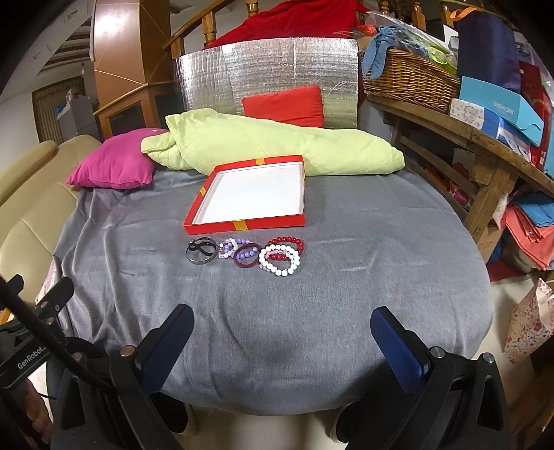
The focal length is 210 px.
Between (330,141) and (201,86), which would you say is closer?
(330,141)

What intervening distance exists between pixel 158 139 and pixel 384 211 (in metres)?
0.739

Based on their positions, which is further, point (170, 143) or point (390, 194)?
point (170, 143)

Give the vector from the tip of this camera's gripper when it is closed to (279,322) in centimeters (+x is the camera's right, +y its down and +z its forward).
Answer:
(-0.3, 7.3, 15.7)

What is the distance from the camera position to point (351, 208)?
1.532 feet

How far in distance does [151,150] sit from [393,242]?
0.772 meters

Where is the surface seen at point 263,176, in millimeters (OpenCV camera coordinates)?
(-50, -192, 585)

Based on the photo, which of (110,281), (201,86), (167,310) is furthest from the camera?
(201,86)

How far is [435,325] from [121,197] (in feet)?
3.265

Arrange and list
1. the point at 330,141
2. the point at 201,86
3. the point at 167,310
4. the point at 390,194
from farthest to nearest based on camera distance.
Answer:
the point at 201,86 > the point at 330,141 > the point at 390,194 > the point at 167,310

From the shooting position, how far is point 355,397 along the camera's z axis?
24.5 centimetres

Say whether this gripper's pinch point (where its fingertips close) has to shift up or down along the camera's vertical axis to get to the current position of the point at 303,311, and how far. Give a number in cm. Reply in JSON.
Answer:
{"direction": "down", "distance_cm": 6.0}

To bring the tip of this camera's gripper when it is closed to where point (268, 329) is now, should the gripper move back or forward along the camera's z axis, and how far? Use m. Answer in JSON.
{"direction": "forward", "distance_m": 0.151}

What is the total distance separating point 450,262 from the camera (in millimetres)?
326

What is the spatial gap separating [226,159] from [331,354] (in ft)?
1.868

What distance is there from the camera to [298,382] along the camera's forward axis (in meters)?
0.240

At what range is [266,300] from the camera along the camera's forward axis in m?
0.309

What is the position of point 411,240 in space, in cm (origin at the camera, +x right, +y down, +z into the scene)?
(26.7, -0.7, 37.6)

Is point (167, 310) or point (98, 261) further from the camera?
point (98, 261)

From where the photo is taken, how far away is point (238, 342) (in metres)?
0.270

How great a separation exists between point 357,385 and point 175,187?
747 millimetres

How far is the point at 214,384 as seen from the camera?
240 millimetres

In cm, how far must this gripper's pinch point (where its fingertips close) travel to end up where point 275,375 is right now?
18.0

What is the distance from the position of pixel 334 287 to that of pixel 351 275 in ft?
0.120

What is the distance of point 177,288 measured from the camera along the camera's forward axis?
1.096ft

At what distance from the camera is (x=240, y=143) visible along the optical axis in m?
0.567

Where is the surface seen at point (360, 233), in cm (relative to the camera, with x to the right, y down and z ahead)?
(15.7, -2.0, 39.8)
